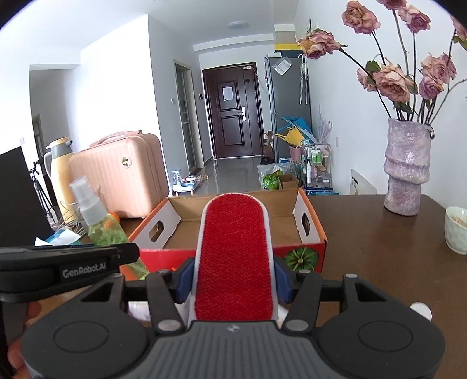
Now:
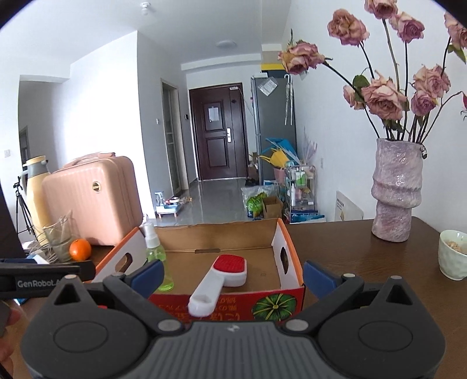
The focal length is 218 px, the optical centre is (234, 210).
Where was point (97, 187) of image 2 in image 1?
[126, 162]
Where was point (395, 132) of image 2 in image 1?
[405, 113]
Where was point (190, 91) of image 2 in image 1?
[204, 71]
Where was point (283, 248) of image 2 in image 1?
[304, 214]
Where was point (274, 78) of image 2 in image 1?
[288, 58]
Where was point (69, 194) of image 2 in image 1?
[98, 171]
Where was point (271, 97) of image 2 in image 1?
[286, 76]
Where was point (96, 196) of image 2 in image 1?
[126, 171]
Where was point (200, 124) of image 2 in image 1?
[214, 103]
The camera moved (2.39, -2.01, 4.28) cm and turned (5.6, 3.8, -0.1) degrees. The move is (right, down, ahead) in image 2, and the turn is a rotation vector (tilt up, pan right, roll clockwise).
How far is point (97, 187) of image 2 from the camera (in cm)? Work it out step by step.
In image 1: (126, 162)
Lens distortion: too large to triangulate
Estimated depth ≈ 45.8 cm
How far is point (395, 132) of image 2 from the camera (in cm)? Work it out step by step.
In image 1: (405, 113)
Lens distortion: too large to triangulate
Estimated depth ≈ 36.8 cm
